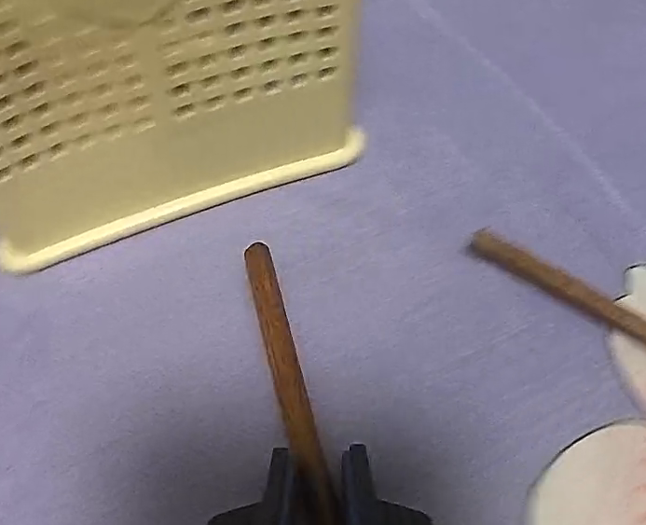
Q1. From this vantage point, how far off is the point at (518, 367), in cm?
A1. 14.1

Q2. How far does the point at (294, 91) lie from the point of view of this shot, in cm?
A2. 16.8

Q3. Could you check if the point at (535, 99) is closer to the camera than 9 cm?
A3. No

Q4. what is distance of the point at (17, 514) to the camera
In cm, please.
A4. 11.5

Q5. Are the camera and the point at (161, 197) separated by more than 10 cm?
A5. Yes

